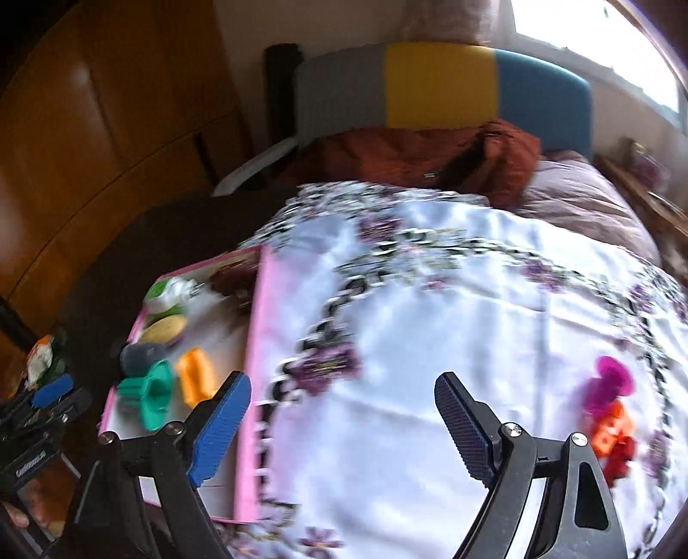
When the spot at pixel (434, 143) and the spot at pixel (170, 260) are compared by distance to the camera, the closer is the spot at pixel (170, 260).
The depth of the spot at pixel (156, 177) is eighty-two centimetres.
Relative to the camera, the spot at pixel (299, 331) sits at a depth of twenty-six centimetres.
